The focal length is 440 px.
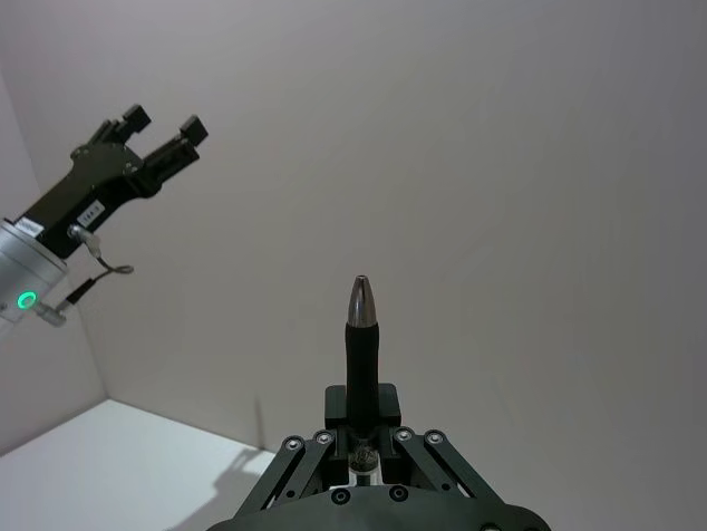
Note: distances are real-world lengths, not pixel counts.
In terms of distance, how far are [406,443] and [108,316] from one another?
28.03 inches

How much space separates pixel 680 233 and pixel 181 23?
0.498 m

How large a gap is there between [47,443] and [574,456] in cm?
72.9

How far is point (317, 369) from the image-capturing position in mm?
542

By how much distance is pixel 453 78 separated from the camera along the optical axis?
0.354 metres

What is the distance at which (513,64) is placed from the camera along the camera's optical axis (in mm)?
329

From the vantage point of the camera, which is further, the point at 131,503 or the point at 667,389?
the point at 131,503

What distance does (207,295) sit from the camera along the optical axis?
58.2cm

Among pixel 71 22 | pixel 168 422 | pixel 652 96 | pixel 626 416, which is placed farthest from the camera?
pixel 168 422

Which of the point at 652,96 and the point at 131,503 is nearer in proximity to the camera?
the point at 652,96

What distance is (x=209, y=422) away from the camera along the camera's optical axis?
681 millimetres

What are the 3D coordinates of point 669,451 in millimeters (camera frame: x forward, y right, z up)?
(372, 272, -160)

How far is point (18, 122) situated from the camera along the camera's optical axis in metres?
0.612

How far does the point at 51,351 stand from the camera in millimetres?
683

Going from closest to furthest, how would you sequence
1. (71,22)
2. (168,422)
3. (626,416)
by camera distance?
1. (626,416)
2. (71,22)
3. (168,422)

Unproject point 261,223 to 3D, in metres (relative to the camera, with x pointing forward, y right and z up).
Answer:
(0.502, -0.105, 0.048)

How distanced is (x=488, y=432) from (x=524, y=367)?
0.308 feet

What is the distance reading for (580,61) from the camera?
307 mm

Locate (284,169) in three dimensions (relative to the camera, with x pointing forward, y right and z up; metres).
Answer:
(0.462, -0.072, 0.102)

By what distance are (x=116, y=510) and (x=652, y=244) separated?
25.47 inches

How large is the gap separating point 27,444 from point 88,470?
0.475 ft

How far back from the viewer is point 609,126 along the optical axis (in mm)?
311
